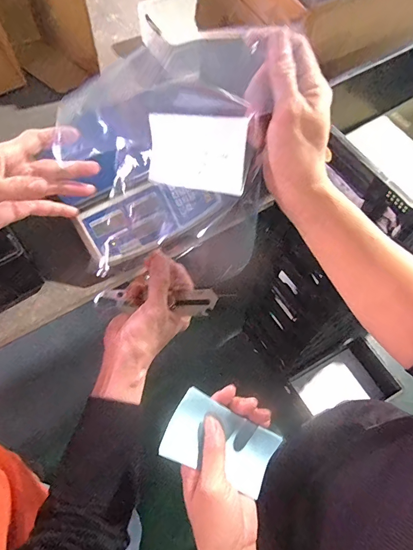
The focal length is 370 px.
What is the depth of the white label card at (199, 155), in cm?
33.1
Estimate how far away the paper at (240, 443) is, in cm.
32.0
